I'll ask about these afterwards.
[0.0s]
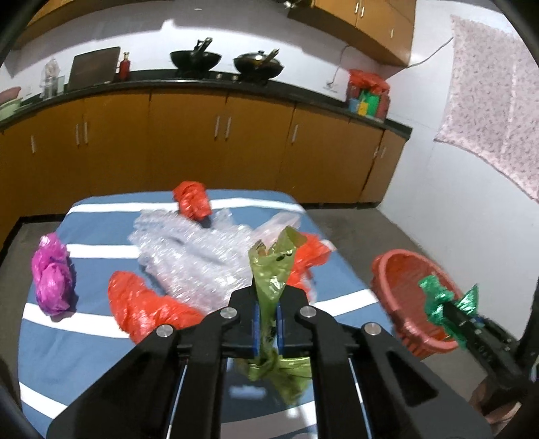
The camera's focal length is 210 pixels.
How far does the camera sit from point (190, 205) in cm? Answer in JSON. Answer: {"estimate_cm": 34.5}
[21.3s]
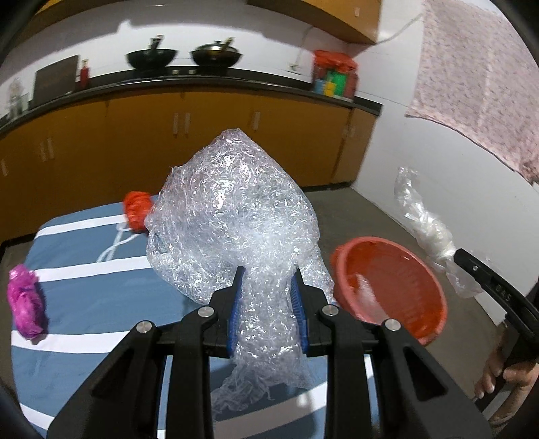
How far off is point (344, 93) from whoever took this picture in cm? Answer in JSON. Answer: {"estimate_cm": 153.3}
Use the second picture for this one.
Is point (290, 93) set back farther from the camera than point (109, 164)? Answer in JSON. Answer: {"estimate": true}
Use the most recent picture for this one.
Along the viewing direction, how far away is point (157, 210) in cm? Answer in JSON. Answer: {"estimate_cm": 13.5}
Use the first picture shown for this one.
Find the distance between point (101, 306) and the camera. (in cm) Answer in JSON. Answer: {"estimate_cm": 18.1}
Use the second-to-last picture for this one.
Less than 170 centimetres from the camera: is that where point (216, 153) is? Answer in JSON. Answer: {"estimate": true}
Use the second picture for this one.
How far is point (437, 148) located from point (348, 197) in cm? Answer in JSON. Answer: {"estimate_cm": 88.8}
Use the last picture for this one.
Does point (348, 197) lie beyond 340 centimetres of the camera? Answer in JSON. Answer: {"estimate": false}
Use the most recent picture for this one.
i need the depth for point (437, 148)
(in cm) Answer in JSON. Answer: {"estimate_cm": 107.8}
